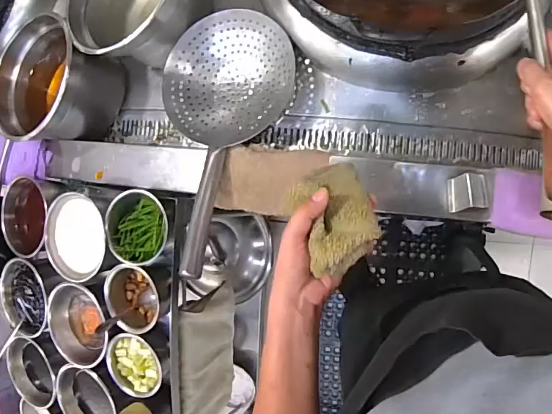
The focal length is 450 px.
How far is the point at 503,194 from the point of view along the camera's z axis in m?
0.593

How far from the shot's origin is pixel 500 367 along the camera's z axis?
0.284 metres

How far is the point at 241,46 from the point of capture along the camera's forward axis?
754 mm

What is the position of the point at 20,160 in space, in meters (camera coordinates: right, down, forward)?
(-0.540, -0.088, 0.822)

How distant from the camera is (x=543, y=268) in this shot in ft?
3.903

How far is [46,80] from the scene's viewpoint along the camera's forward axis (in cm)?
81.3

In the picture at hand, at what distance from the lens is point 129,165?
2.609ft

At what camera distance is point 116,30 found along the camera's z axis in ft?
2.600

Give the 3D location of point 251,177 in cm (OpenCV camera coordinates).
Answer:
(-3.9, -4.6, 71.9)

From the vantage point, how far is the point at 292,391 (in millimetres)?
453

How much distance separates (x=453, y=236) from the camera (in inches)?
51.33
